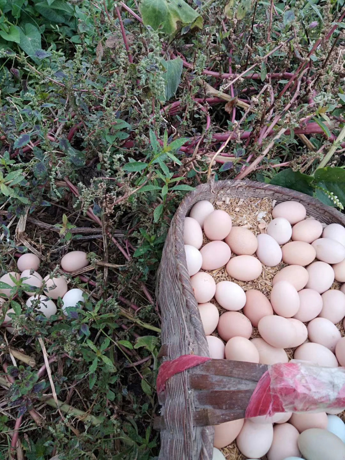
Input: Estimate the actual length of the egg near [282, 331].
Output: 64 mm
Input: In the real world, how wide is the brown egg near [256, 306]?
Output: 38 mm
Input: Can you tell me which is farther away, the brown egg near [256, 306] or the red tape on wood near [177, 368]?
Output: the brown egg
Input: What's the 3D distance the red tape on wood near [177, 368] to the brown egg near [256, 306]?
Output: 176 mm
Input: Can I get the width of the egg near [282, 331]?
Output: 39 mm
